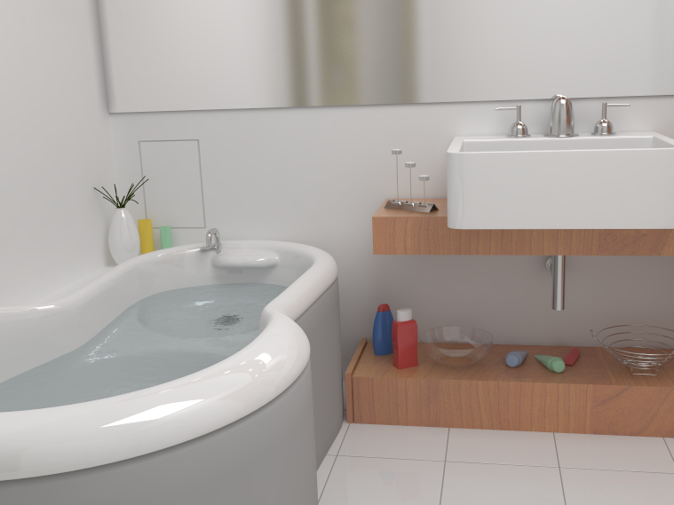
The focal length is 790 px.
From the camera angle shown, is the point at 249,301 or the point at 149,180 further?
the point at 149,180

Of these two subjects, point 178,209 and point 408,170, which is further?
point 178,209

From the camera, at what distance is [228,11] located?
2771 mm

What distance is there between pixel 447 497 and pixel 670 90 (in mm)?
1486

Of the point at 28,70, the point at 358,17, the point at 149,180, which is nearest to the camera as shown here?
the point at 28,70

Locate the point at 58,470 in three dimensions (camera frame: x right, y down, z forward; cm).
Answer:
(-42, 33, 119)

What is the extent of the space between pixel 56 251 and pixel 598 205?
1700 mm

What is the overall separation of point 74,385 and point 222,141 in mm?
1230

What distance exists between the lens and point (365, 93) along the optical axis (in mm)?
2746

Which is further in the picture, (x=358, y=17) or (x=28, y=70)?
(x=358, y=17)

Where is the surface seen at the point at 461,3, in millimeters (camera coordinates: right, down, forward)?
(413, -829, 2618)

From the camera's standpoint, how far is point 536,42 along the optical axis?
102 inches

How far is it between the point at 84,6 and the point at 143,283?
1.00 m

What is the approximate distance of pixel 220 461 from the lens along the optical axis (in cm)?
133

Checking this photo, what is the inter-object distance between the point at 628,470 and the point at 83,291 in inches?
65.5

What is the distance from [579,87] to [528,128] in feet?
0.68

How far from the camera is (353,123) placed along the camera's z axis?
2.78 meters

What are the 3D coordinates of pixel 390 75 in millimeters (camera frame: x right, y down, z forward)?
(184, -609, 2715)

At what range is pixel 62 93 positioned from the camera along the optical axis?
2626 mm

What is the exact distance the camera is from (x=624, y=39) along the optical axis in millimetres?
2548

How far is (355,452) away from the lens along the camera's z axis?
2454 millimetres

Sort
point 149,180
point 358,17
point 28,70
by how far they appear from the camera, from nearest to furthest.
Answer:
point 28,70 < point 358,17 < point 149,180

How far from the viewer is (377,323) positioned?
109 inches
